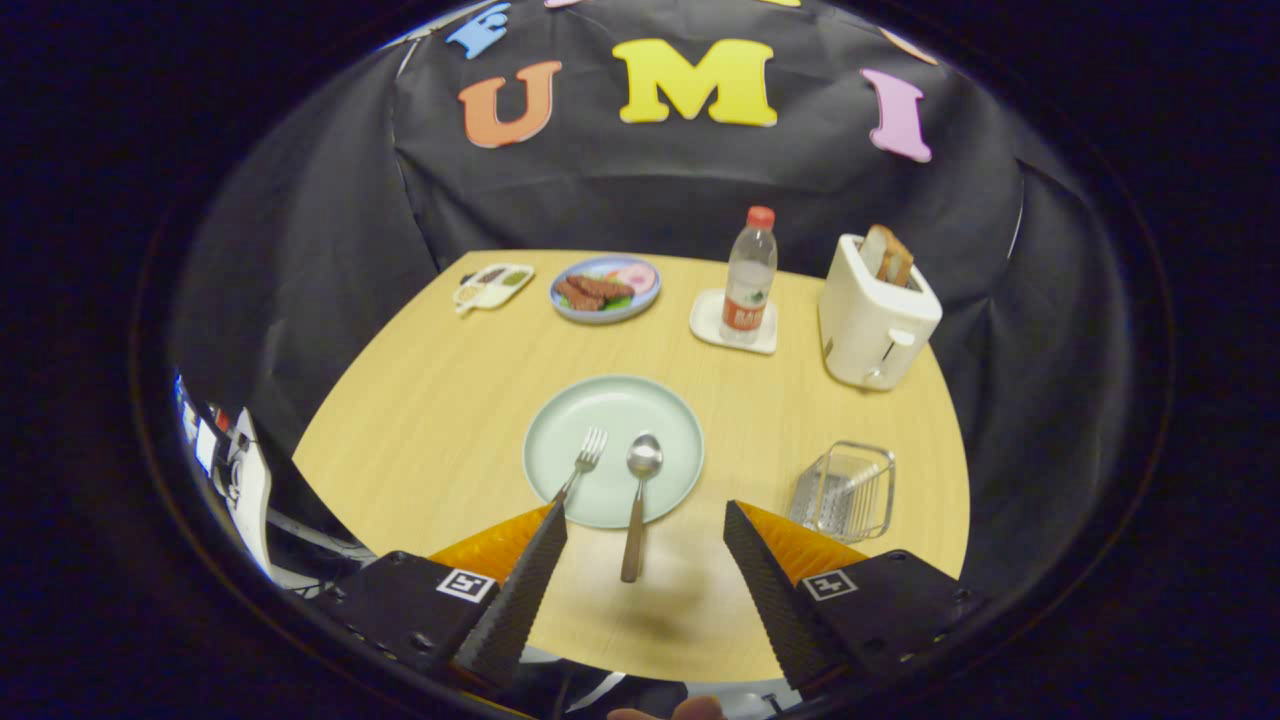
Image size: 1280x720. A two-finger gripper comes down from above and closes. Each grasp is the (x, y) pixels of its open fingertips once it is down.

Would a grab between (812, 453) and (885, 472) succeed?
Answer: Yes

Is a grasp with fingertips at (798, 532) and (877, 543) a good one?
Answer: No

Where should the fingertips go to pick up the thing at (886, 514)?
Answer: [[812, 465], [885, 501]]

